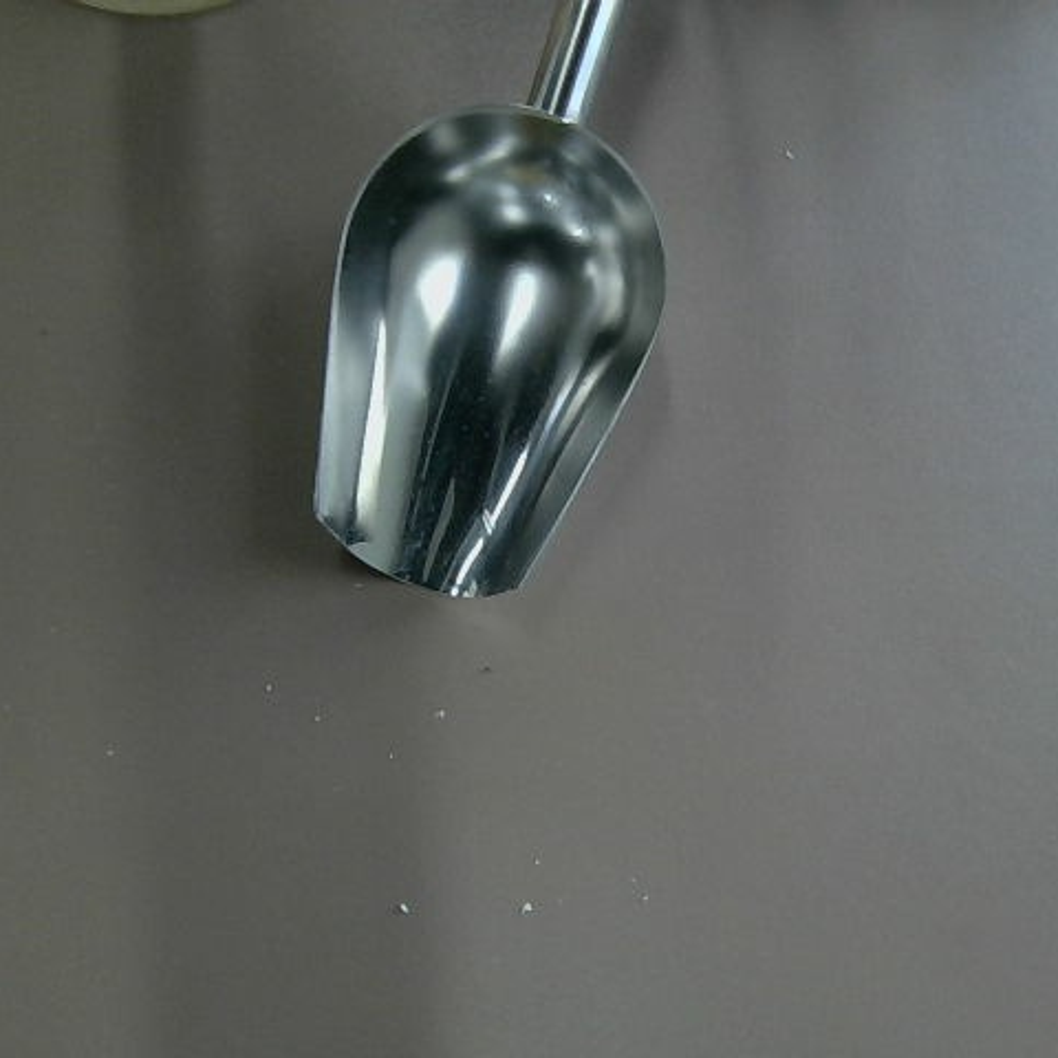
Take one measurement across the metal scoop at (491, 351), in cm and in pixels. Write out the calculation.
Physical size ≈ 14.6 cm
Endpoints: (464, 595), (519, 107)
Size in pixels = sqrt((519 - 464)^2 + (595 - 107)^2) = 491 px
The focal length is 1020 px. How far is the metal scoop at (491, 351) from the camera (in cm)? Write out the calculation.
Depth = focal length * physical size / size in pixels = 1020 * 14.6 / 491 = 30.3 cm
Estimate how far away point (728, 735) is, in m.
0.336
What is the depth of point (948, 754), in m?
0.338
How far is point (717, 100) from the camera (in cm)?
34.7
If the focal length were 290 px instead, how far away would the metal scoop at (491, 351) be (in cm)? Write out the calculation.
Depth = focal length * physical size / size in pixels = 290 * 14.6 / 491 = 8.6 cm
